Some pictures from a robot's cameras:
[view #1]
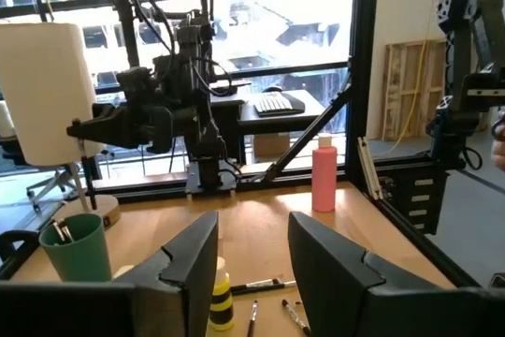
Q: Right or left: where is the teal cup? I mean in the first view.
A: left
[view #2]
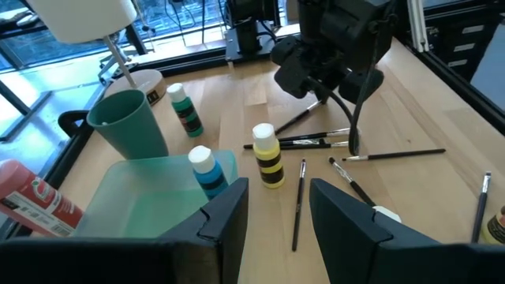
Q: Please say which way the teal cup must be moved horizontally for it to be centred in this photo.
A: right
